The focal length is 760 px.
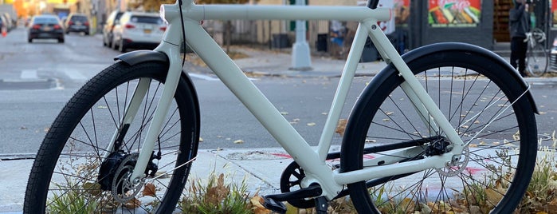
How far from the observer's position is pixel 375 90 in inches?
122

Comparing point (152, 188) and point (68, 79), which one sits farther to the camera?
point (68, 79)

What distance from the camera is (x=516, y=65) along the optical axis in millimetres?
4938

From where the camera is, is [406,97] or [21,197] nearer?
[406,97]

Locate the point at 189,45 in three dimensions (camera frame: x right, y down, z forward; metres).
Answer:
(-0.35, -0.25, 3.01)

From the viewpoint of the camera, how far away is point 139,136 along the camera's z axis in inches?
122

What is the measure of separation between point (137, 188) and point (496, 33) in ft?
39.7

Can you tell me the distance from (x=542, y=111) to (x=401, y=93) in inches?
123

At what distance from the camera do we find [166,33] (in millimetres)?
3000

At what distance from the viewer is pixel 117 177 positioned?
2926 millimetres

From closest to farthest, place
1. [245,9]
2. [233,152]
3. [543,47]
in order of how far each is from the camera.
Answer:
[245,9] < [233,152] < [543,47]

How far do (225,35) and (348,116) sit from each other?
63.0ft

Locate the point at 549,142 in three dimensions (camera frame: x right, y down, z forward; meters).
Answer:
(2.23, 0.29, 6.23)

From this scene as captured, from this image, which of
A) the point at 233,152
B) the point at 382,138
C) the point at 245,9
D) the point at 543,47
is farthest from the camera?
the point at 543,47

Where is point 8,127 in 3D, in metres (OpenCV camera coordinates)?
(-2.69, 0.20, 7.55)

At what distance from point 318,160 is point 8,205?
68.2 inches

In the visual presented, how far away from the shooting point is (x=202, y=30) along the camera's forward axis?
3014mm

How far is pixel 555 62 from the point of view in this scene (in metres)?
11.5

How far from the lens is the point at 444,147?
3.35 meters

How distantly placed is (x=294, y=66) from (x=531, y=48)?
7.38m

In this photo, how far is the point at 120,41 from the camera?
25.3 m

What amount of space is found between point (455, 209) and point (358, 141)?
849 millimetres
